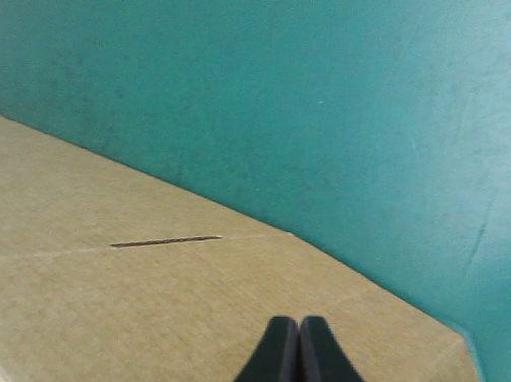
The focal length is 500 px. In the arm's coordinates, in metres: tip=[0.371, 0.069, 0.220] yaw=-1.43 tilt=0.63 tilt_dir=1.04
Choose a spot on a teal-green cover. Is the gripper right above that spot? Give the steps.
Teal-green cover: pixel (431, 140)
Spot straight below the gripper: (436, 294)
Error right in the image ≈ -0.003 m
Error up in the image ≈ 0.075 m
Image right, in the arm's axes = (cos(yaw), sin(yaw)) = (cos(-1.43), sin(-1.43)) = (0.140, -0.990)
Image up, in the arm's axes = (-sin(yaw), cos(yaw)) = (0.990, 0.140)
Move = error right × image right + error up × image up = -0.003 × (0.140, -0.990) + 0.075 × (0.990, 0.140) = (0.074, 0.013) m
New position = tip + move = (0.371, 0.069) + (0.074, 0.013) = (0.445, 0.082) m
Distance to move = √(0.074² + 0.013²) = 0.075 m
Lined up (within 0.02 m)? 0.075 ≥ 0.02, so no
